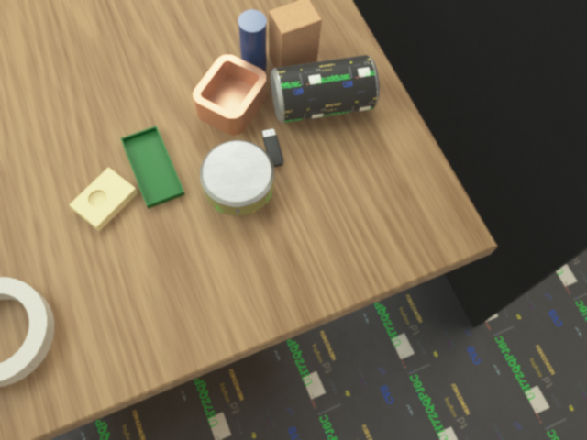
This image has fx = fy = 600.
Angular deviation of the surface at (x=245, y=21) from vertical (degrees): 90
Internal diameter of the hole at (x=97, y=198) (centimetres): 2.2
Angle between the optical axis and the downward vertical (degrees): 23
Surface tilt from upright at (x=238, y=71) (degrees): 0
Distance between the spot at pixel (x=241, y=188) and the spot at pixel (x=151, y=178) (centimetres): 11.7
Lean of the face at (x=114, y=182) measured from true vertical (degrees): 90
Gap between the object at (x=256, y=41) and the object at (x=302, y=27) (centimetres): 0.7
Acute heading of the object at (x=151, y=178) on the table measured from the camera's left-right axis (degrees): 66
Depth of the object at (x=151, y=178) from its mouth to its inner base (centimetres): 0.8
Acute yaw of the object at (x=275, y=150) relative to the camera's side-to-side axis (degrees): 76
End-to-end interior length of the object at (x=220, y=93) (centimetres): 6.3
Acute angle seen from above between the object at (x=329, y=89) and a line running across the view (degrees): 11
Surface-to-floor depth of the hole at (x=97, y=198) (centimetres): 0.5
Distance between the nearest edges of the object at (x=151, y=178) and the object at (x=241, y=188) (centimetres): 2.1
